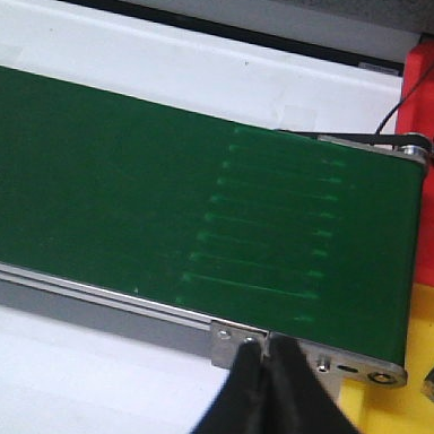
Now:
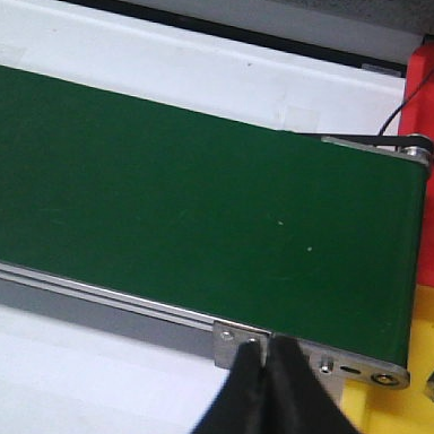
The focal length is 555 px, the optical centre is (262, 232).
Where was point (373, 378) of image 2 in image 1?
[370, 376]
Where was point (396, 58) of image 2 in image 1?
[393, 56]
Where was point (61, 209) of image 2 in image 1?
[58, 209]
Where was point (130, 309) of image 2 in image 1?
[128, 309]
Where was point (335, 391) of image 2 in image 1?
[333, 390]
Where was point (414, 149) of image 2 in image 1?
[411, 148]
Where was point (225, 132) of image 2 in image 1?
[222, 132]
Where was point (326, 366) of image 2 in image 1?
[323, 365]
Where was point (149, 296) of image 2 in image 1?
[147, 296]
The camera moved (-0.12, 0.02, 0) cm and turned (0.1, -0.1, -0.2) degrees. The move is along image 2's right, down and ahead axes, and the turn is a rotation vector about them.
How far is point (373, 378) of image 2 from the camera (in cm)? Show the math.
Same point in image 1: (370, 376)
Lens distortion: small
Corrected for the turn = (370, 376) rotated by (-0.1, 0.1, 0.2) degrees = (371, 377)
Shift in x = 371 - 373 = -2 px, too small to triangulate
Estimated depth ≈ 31.4 cm
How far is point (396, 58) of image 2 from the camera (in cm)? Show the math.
Same point in image 1: (393, 56)
Lens distortion: small
Corrected for the turn = (393, 56) rotated by (-0.1, 0.1, 0.2) degrees = (395, 57)
Shift in x = 395 - 396 = -1 px, too small to triangulate
Estimated depth ≈ 52.6 cm
